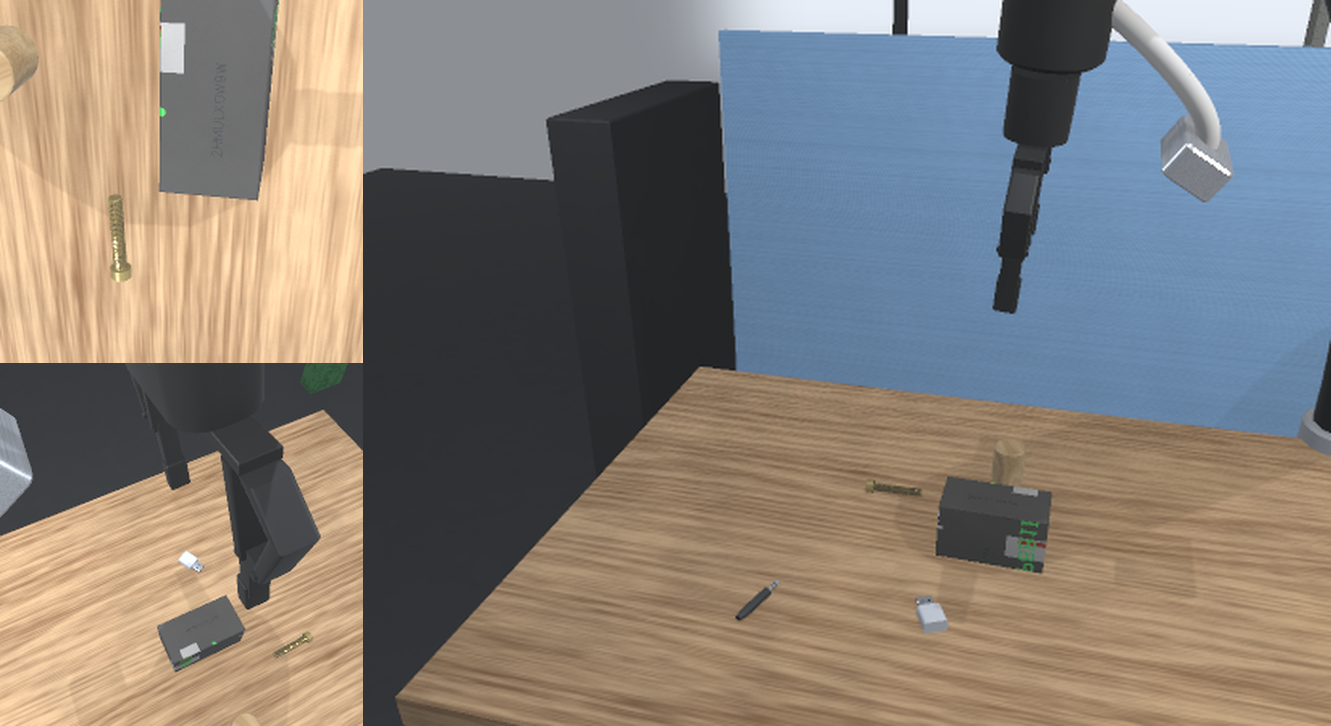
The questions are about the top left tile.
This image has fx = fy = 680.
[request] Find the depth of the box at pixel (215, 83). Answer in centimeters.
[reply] 29.2 cm.
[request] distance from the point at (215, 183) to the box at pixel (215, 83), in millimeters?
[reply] 46 mm.
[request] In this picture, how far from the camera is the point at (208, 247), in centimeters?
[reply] 38.5 cm.
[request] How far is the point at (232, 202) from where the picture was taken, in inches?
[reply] 14.6 in.
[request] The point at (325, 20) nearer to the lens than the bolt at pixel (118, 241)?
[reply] Yep.
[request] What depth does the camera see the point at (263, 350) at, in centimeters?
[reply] 40.8 cm.
